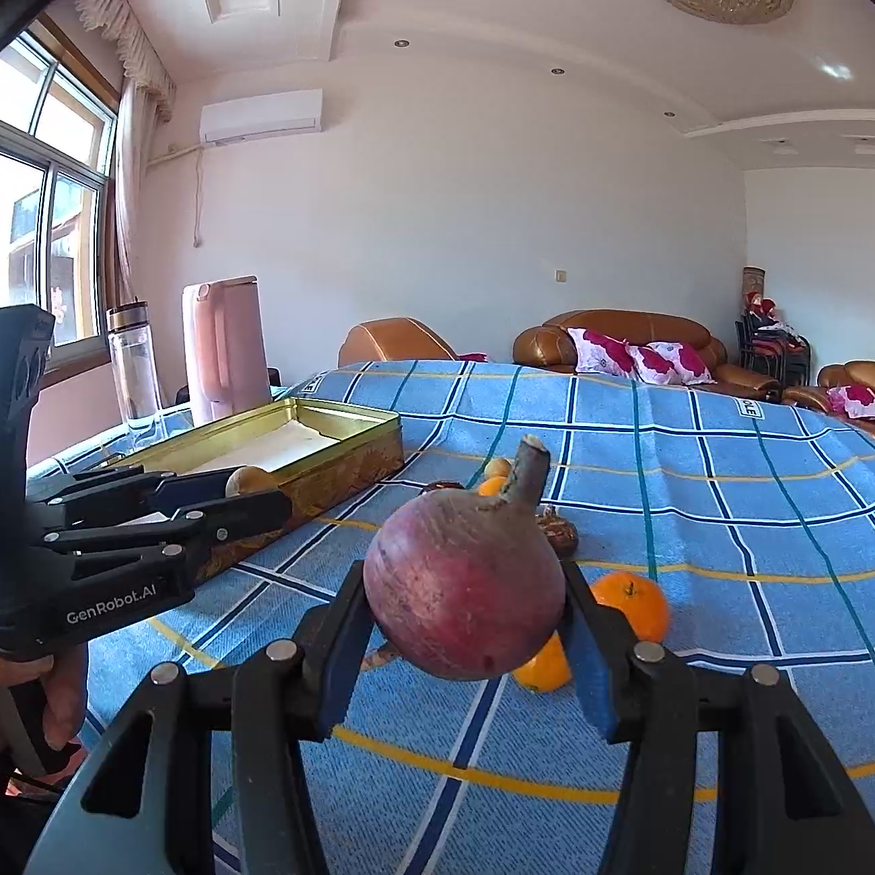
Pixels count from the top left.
**Question:** Holding the camera still, in which sideways direction must the pink kettle located at (x=223, y=323) be moved to be centred in the image?
**Answer:** right

**Question:** I need the pink kettle located at (x=223, y=323) at the gold tin tray located at (x=365, y=453). Do I move it left or right in the picture?
**Answer:** right

**Question:** Taking the large purple-red round fruit located at (x=462, y=575) as reference, does the pink kettle located at (x=223, y=323) lie to the right or left of it in the picture?
**Answer:** left

**Question:** Which way, closer to the camera or farther from it, must the pink kettle located at (x=223, y=323) be carried to arrive at the large purple-red round fruit located at (x=462, y=575)?
**Answer:** closer

**Question:** In terms of width, is the large purple-red round fruit located at (x=462, y=575) larger than 70mm? (yes/no)
**Answer:** no

**Question:** i need to know: does the gold tin tray located at (x=365, y=453) go farther from the camera or closer to the camera when it's moved to the large purple-red round fruit located at (x=462, y=575)?
**Answer:** closer

